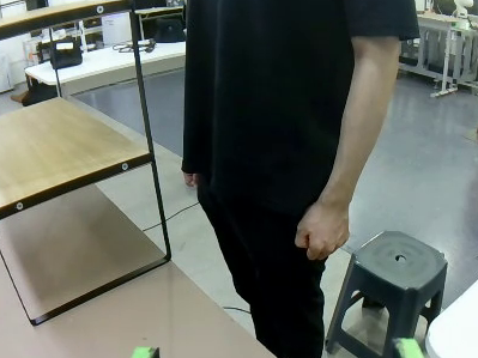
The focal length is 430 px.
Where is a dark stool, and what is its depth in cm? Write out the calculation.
Location: (398, 272)
Edge pixels: (345, 275), (416, 325)
Size in pixels = sqrt((416 - 345)^2 + (325 - 275)^2) = 87 px
Real size: about 26.8 cm
Distance = focal length * real size / size in pixels = 430 * 26.8 / 87 = 132.5 cm
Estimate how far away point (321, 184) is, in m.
0.73
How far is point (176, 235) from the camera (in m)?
2.15
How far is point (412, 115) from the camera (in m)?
3.62
